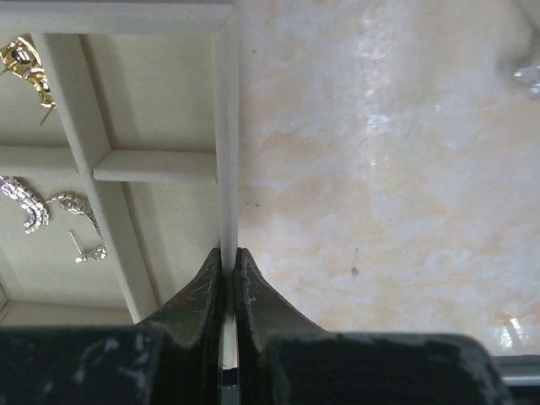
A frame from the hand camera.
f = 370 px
Seen from the camera, the gold earring seen at (23, 61) lies at a depth of 109 millimetres.
From the lens, the surface at (426, 190) is about 202 millimetres away.
Of the two, the surface at (123, 205) and the surface at (190, 336), the one nearest the camera is the surface at (190, 336).
Measured in 3D, the distance from the gold earring seen at (23, 61) to the surface at (280, 213) is 142 millimetres.
The distance separating the surface at (399, 314) and the surface at (426, 190) is roughly 93 millimetres.
As for the surface at (399, 314) and the surface at (280, 213), the farther away is the surface at (399, 314).
